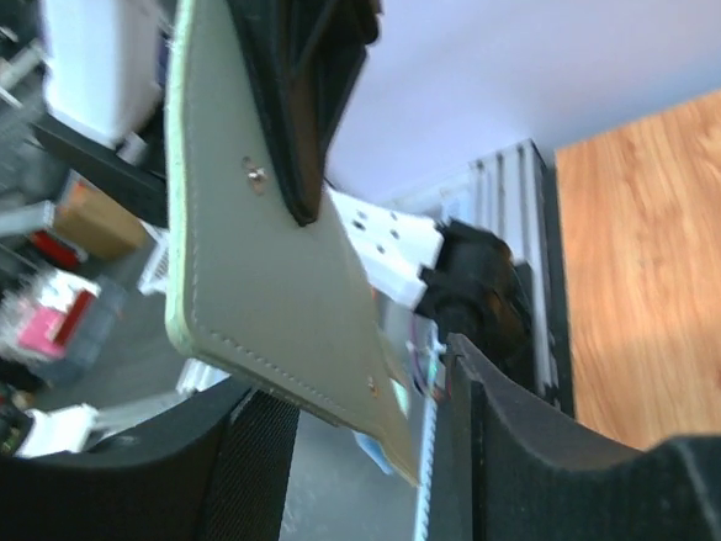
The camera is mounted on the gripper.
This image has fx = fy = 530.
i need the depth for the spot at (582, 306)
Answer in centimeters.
Close to 49.5 cm.
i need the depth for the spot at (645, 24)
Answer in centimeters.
Close to 54.8 cm.
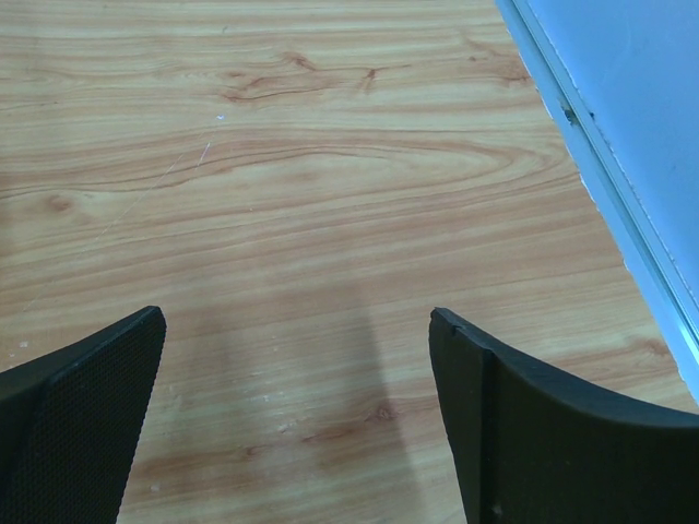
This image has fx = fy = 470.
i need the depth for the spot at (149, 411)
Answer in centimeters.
Close to 16.6 cm.
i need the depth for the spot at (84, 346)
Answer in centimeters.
Close to 10.3 cm.
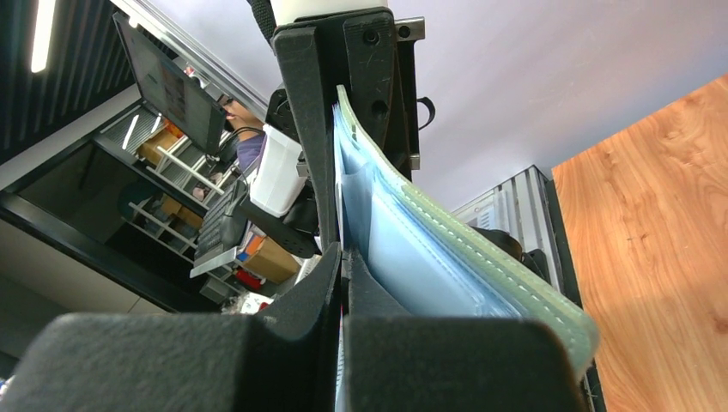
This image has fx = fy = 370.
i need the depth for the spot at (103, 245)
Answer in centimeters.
Close to 382.1 cm.
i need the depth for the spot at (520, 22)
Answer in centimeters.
Close to 54.2 cm.
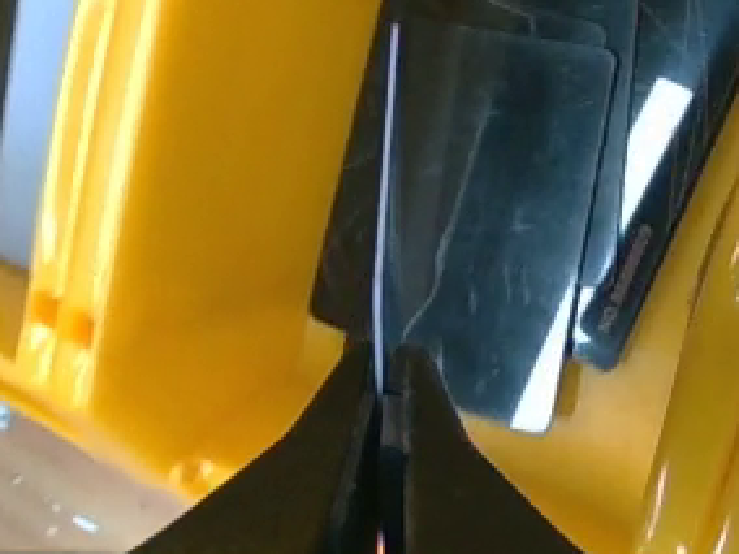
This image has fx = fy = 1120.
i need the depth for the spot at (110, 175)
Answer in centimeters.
Close to 20.2 cm.
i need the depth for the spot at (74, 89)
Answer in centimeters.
Close to 20.3 cm.
